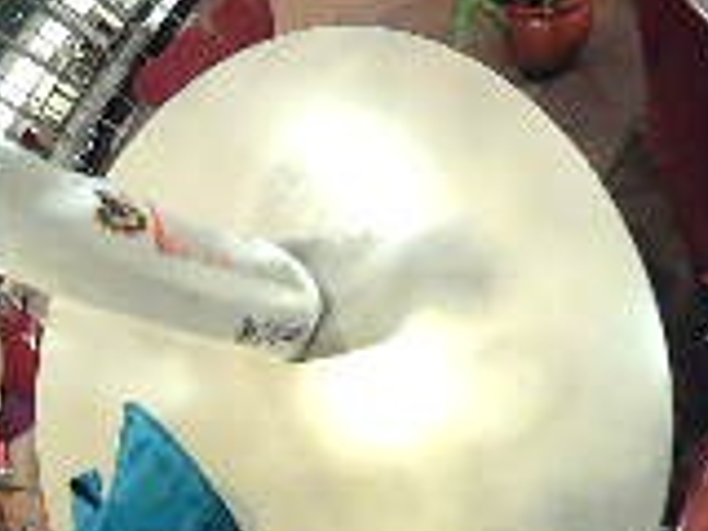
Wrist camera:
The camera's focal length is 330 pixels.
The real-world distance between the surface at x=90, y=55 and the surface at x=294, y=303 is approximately 578.7 centimeters.
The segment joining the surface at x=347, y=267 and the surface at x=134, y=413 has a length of 27.0 centimeters.
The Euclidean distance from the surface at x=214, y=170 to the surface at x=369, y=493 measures 34.2 centimeters.
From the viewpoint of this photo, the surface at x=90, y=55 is 340.0 centimeters away.
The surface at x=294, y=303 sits 18.7 centimeters from the camera.
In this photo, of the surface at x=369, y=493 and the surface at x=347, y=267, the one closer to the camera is the surface at x=369, y=493.
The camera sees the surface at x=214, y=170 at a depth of 35.0 centimeters.
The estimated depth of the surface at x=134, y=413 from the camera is 28.1 centimeters.
